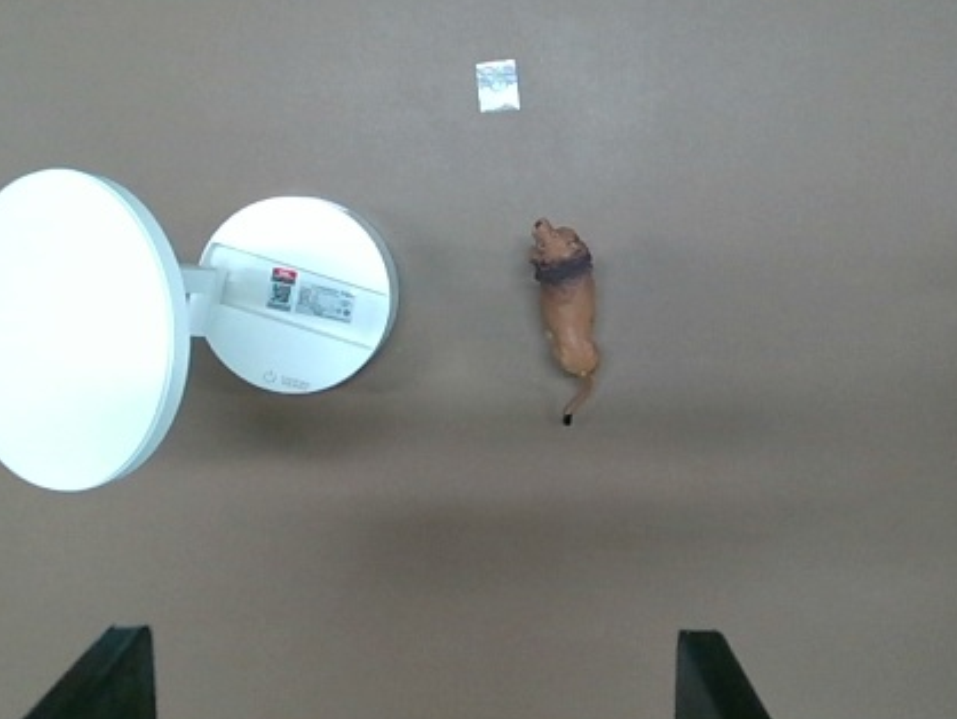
to get to the orange-brown lion statue, which way does the gripper go and how far on each axis
=> Right by 2.4 inches, up by 1.2 inches, forward by 13.4 inches
Where is the white stand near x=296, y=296 relative to my fingertips, in my own frame?
=> Left by 3.8 inches, up by 1.6 inches, forward by 14.5 inches
